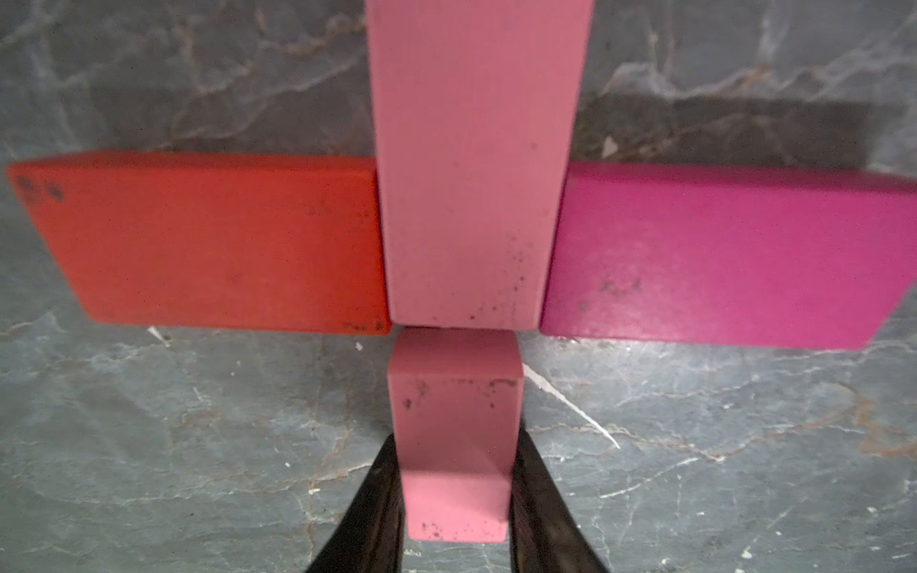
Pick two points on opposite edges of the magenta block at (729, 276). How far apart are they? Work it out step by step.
Actual span ≈ 3.0 cm
Opposite edges: (726, 344), (735, 168)
Span in the image = sqrt((735 - 726)^2 + (344 - 168)^2) = 176 px
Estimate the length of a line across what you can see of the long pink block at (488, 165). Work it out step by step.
Actual span ≈ 2.8 cm
Opposite edges: (377, 165), (567, 165)
Span in the image = 567 - 377 = 190 px
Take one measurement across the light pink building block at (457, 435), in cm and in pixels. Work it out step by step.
Actual span ≈ 2.8 cm
Opposite edges: (395, 434), (517, 437)
Span in the image = sqrt((517 - 395)^2 + (437 - 434)^2) = 122 px
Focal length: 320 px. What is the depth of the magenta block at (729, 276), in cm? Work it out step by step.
Distance = focal length * actual span / span in the image = 320 * 3.0 / 176 = 5.5 cm
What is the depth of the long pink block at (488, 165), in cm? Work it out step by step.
Distance = focal length * actual span / span in the image = 320 * 2.8 / 190 = 4.7 cm
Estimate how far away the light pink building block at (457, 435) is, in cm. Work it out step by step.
Distance = focal length * actual span / span in the image = 320 * 2.8 / 122 = 7.3 cm
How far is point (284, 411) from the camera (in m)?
0.09
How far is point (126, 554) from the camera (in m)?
0.14
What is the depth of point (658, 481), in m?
0.10
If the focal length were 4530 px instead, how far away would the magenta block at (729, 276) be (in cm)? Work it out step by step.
Distance = focal length * actual span / span in the image = 4530 * 3.0 / 176 = 77.2 cm
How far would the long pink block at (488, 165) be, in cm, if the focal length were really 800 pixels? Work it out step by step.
Distance = focal length * actual span / span in the image = 800 * 2.8 / 190 = 11.8 cm
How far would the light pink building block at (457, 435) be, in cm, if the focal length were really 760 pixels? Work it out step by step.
Distance = focal length * actual span / span in the image = 760 * 2.8 / 122 = 17.4 cm
